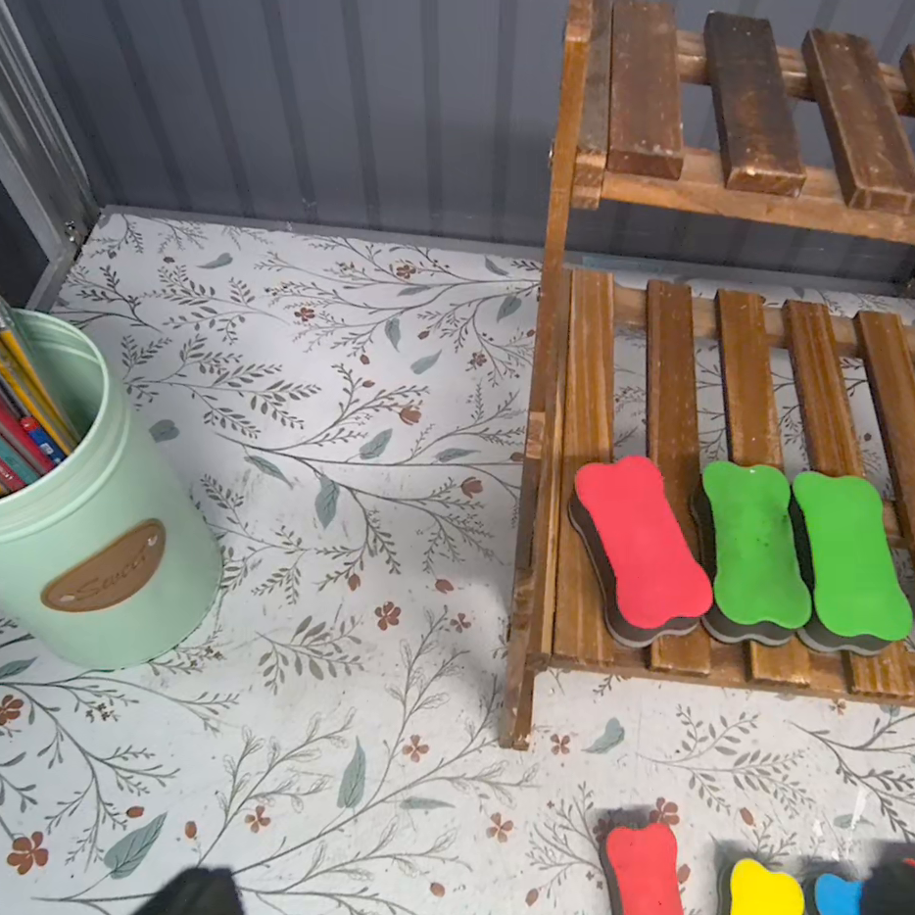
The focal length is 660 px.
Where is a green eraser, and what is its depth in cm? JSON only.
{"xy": [863, 608], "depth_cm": 25.3}
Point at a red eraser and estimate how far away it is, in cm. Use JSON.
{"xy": [641, 849], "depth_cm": 34.2}
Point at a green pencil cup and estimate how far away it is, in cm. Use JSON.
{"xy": [92, 555], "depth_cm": 30.0}
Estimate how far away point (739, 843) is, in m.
0.368
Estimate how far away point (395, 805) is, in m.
0.359
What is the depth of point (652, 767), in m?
0.383
